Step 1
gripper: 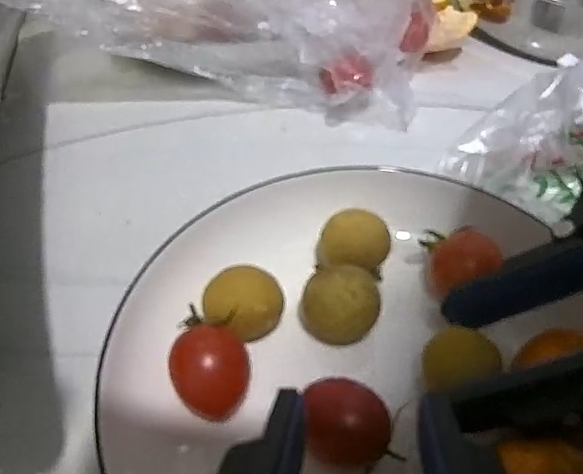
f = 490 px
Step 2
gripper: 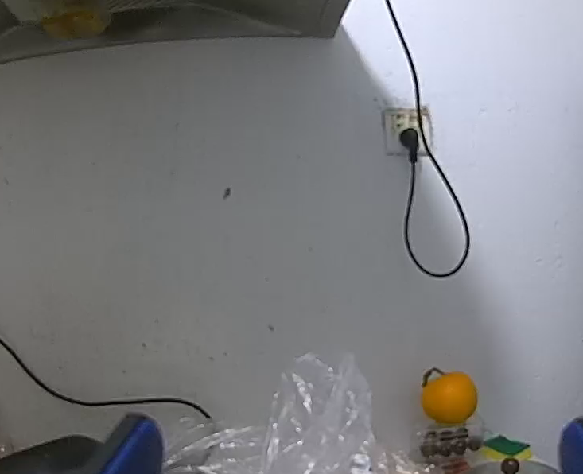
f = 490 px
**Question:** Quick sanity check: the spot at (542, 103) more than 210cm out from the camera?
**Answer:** Nope

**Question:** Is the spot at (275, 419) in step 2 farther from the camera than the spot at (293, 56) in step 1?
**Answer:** Yep

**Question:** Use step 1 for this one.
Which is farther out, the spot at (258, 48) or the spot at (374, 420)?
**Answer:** The spot at (258, 48)

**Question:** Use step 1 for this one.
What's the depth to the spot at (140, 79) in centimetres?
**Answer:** 31.0cm

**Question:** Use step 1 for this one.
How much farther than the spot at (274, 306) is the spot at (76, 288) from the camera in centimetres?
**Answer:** 3.3cm

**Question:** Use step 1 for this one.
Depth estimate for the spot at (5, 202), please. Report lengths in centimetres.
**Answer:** 22.7cm

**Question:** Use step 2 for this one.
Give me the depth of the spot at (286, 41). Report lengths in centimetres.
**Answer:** 86.2cm

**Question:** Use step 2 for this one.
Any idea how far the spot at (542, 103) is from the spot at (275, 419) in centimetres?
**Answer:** 82.2cm

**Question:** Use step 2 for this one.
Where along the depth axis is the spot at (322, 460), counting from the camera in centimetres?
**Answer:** 53.5cm

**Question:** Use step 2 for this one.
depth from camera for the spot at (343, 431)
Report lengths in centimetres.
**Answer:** 56.2cm

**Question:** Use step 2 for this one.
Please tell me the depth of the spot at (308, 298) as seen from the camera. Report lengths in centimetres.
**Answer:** 83.9cm

